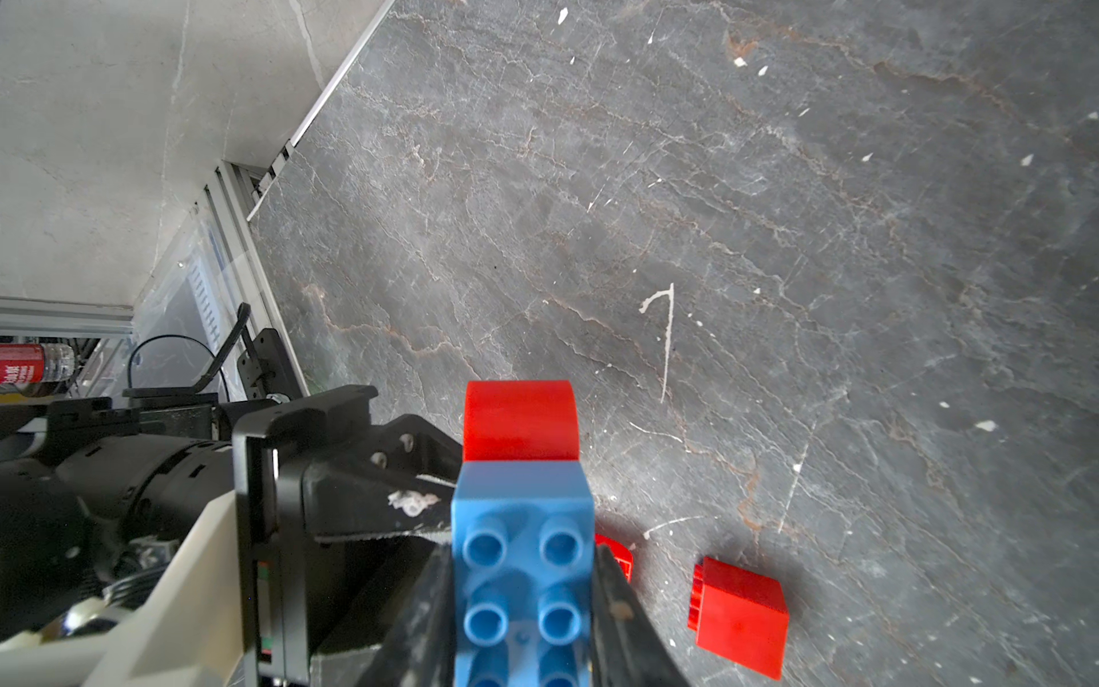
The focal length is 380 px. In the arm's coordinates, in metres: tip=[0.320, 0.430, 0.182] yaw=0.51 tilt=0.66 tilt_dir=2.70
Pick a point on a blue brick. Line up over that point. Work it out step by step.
Blue brick: pixel (521, 506)
Where the gripper would land: (532, 563)
Error right in the image ≈ 0.004 m
Error up in the image ≈ 0.017 m
Image right, in the arm's axes = (cos(yaw), sin(yaw)) = (cos(0.51), sin(0.51)) = (0.873, 0.488)
Image up, in the arm's axes = (-sin(yaw), cos(yaw)) = (-0.488, 0.873)
Move = error right * image right + error up * image up = 0.004 * (0.873, 0.488) + 0.017 * (-0.488, 0.873) = (-0.005, 0.017) m
Target = tip + move = (0.320, 0.430) + (-0.005, 0.017) = (0.315, 0.447) m
Distance to move = sqrt((-0.005)^2 + 0.017^2) = 0.018 m
Lined up before moving (within 0.02 m)? 0.018 < 0.02, so yes
